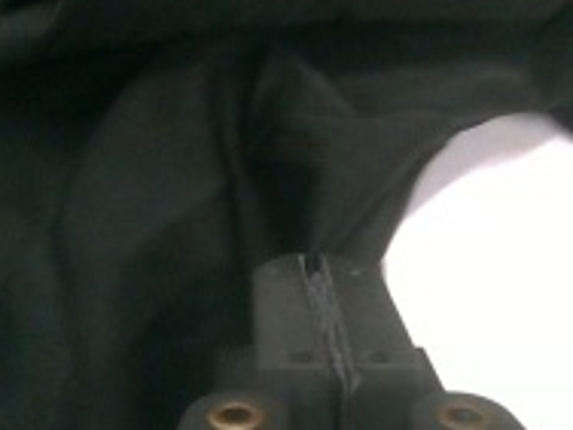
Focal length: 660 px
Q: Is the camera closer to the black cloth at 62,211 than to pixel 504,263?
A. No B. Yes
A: B.
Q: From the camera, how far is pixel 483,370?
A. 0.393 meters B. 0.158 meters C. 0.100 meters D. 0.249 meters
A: B.
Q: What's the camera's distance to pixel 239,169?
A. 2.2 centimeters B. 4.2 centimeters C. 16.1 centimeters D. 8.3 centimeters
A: C.
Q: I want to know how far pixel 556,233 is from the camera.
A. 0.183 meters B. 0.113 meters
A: A.
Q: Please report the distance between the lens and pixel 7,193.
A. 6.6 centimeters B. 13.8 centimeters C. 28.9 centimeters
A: B.
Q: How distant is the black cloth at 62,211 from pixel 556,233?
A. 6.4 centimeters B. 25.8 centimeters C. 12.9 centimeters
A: C.
